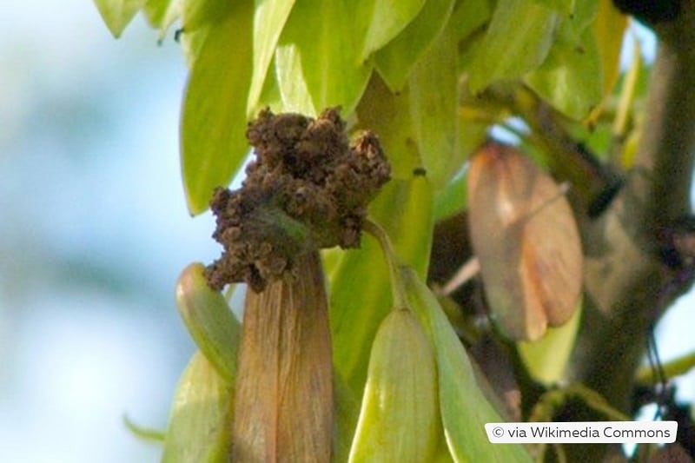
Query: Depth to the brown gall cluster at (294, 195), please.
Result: 18.9 centimetres
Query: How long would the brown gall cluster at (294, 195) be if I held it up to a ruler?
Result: 1.8 centimetres
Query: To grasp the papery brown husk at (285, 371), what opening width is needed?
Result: 0.8 centimetres
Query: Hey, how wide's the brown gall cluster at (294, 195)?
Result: 1.3 centimetres
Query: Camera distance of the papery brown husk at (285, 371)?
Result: 19.1 centimetres
